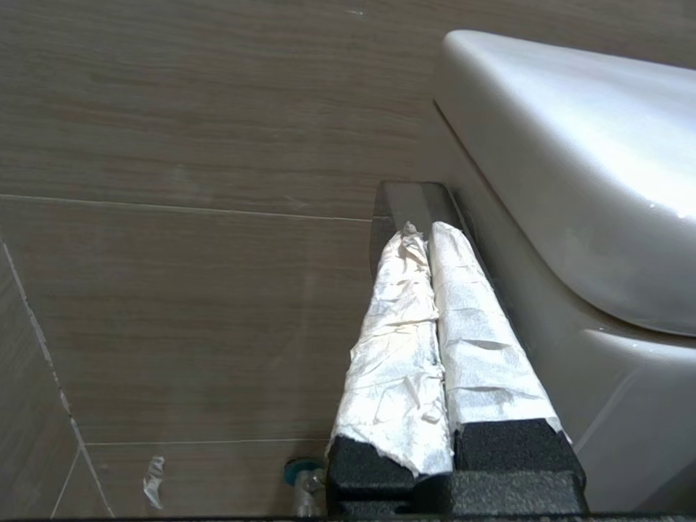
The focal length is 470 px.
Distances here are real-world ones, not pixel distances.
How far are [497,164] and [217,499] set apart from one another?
634 millimetres

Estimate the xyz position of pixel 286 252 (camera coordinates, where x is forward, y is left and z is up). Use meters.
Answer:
(0.392, 0.049, 0.006)

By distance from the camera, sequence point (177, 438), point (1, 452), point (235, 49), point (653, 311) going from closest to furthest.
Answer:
point (653, 311) → point (235, 49) → point (1, 452) → point (177, 438)

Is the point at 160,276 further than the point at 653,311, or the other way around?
the point at 160,276

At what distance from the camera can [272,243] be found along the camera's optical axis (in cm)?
38.6

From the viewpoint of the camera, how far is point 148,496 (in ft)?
1.969

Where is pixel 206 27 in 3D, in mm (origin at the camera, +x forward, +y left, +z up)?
(280, 81, 135)

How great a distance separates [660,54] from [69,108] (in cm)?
39.7

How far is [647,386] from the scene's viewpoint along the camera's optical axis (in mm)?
105

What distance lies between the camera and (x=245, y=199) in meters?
0.358

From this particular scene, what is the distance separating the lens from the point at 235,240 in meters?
0.380

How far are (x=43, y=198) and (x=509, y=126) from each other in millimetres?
323

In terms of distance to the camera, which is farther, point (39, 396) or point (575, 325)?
point (39, 396)

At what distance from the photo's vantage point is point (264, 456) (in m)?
0.569

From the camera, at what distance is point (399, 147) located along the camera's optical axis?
1.139ft

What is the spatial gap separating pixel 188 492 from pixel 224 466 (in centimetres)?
7.6

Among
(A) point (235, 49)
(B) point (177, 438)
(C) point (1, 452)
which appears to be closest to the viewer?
(A) point (235, 49)

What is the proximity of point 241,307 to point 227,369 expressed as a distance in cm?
8.5

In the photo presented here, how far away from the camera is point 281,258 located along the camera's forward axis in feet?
1.299

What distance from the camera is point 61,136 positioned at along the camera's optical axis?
1.019 ft

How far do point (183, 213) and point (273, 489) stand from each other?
0.423m

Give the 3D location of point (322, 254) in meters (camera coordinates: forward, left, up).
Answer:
(0.398, 0.020, 0.004)

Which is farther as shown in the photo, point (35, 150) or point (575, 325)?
point (35, 150)
